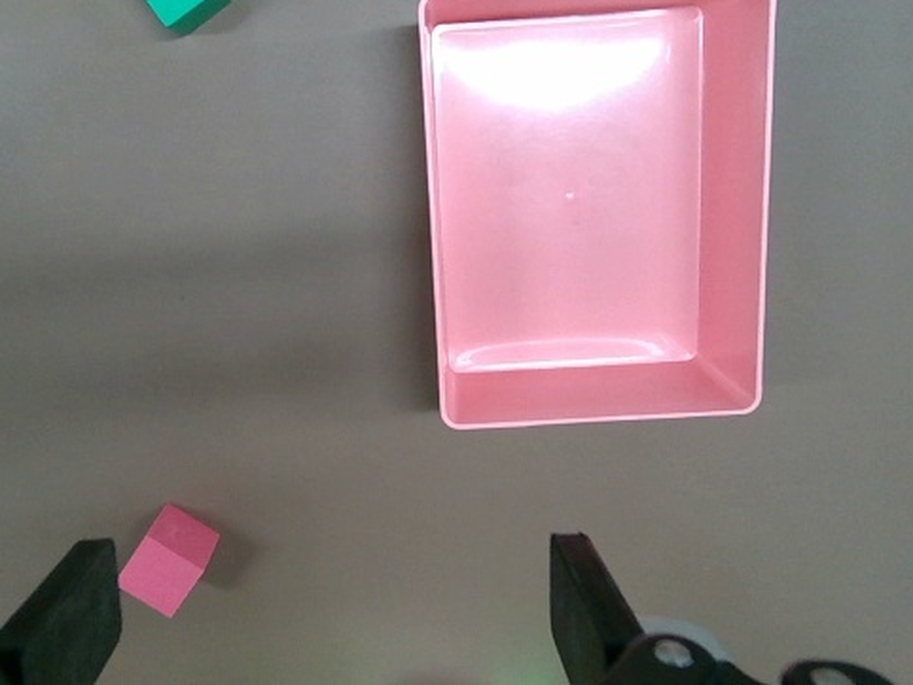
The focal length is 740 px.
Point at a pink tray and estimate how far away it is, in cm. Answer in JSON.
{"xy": [758, 201], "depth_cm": 52.8}
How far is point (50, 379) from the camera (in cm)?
67.5
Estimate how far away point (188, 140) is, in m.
0.623
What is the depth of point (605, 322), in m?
0.643
